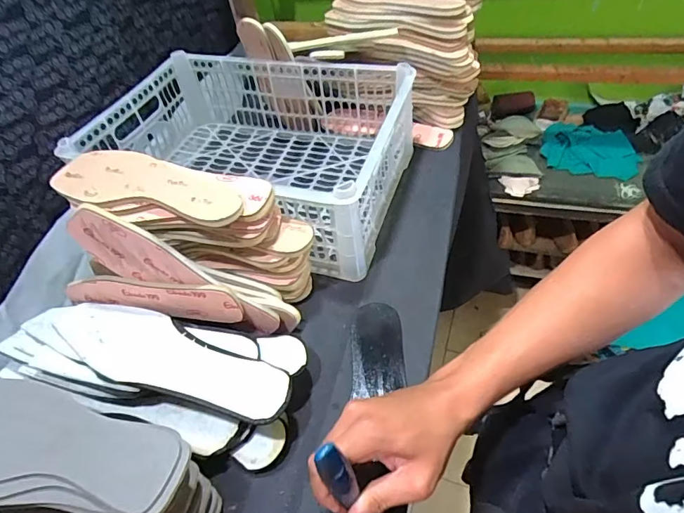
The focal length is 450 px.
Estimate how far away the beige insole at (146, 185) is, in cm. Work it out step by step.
Endpoints: (51, 178), (242, 207)
Real size ~ 21.5 cm
Size in the image = sqrt((242 - 51)**2 + (207 - 178)**2) = 193 px
Depth = focal length * real size / size in the image = 450 * 21.5 / 193 = 50.1 cm
